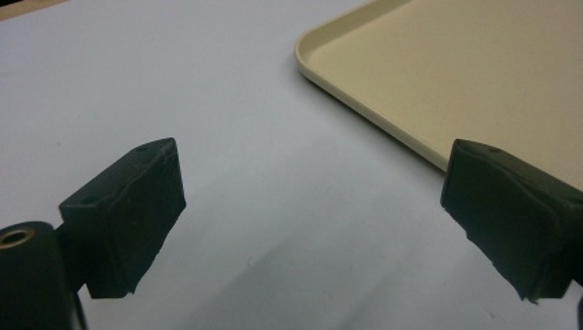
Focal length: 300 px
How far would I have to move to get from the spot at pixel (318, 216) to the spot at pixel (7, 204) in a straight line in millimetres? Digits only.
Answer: 152
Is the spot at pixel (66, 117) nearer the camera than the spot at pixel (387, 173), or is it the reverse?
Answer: spot at pixel (387, 173)
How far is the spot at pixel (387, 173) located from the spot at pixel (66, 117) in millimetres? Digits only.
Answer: 193
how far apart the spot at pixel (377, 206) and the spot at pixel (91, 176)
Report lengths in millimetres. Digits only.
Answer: 144
